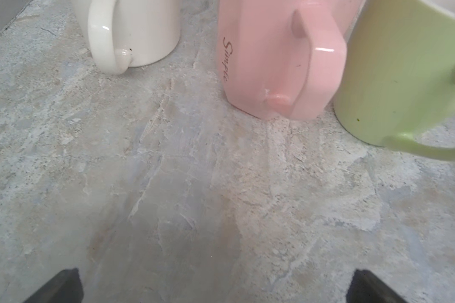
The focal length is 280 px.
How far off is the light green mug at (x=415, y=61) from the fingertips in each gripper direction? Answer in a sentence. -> To touch the light green mug, the robot must shift its gripper 4.1 in right, 1.9 in up and 3.1 in forward.
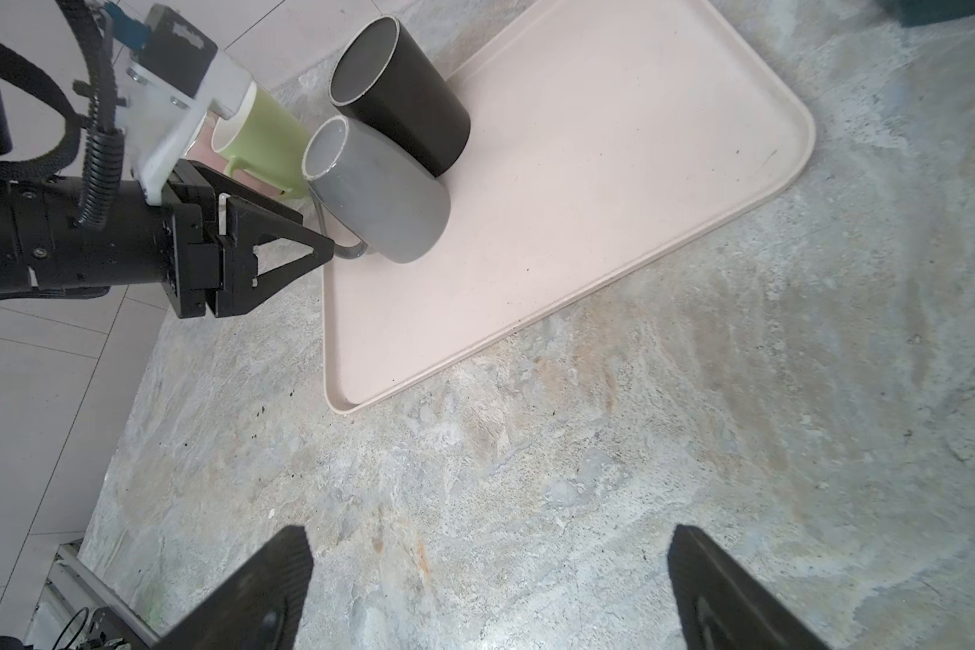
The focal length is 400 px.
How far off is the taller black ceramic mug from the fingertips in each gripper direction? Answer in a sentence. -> To touch the taller black ceramic mug, the robot must shift its gripper 2.3 in left, 3.7 in up and 11.6 in forward.
